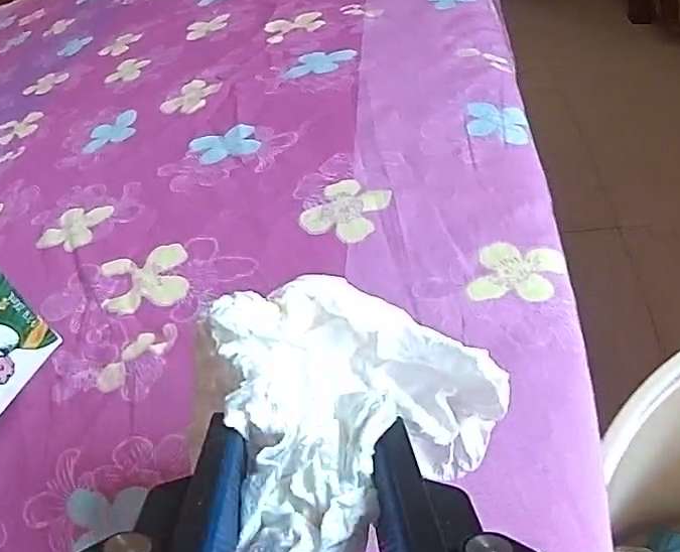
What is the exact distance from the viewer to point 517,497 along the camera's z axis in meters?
0.170

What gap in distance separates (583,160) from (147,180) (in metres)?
0.785

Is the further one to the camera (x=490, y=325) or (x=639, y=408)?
(x=639, y=408)

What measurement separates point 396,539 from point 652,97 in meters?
1.132

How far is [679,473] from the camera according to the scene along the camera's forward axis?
34.9cm

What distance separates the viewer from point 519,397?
0.632 feet

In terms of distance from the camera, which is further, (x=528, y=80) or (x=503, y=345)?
(x=528, y=80)

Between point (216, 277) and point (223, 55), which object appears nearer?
point (216, 277)

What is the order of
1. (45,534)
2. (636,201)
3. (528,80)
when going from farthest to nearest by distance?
(528,80) → (636,201) → (45,534)

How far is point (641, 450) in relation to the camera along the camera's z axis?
0.925 ft

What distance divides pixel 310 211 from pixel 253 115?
3.87 inches

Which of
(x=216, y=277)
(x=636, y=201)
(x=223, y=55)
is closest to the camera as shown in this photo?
(x=216, y=277)

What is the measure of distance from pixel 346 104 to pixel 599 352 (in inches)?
19.83

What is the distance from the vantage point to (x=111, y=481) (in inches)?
7.73

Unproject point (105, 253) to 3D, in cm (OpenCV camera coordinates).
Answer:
(-11.2, -1.1, 28.2)

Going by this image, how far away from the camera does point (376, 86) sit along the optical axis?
338 millimetres

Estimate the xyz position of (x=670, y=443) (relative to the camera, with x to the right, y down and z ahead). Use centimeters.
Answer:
(19.1, 9.6, 31.1)

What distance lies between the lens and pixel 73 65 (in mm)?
469

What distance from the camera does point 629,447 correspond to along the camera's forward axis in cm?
26.1

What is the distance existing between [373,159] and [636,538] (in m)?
0.332

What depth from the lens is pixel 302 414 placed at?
0.113m

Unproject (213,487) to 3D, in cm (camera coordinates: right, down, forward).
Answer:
(-2.0, 3.3, 9.2)

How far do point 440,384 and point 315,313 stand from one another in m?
0.029
